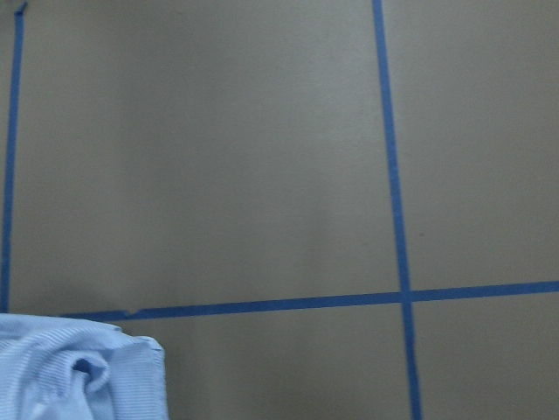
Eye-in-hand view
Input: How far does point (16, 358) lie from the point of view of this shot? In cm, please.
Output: 36.4
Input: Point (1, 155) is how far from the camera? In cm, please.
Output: 42.7
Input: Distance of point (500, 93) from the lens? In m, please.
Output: 0.413
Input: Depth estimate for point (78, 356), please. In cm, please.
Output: 37.6
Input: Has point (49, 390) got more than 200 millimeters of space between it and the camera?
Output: yes
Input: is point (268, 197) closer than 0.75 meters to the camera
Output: yes
